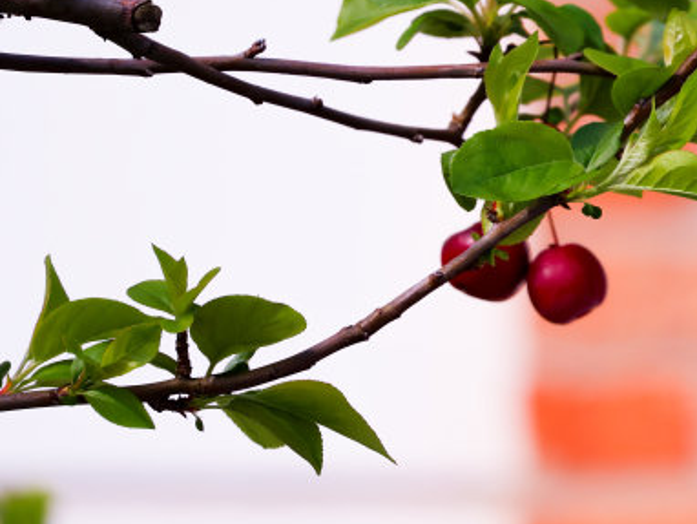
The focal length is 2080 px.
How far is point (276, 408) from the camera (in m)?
0.476
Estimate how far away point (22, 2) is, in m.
0.442
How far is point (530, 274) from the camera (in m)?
0.553
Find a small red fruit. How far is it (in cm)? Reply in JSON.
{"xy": [488, 272], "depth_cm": 54.1}
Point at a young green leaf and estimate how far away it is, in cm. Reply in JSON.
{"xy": [322, 409], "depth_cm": 47.2}
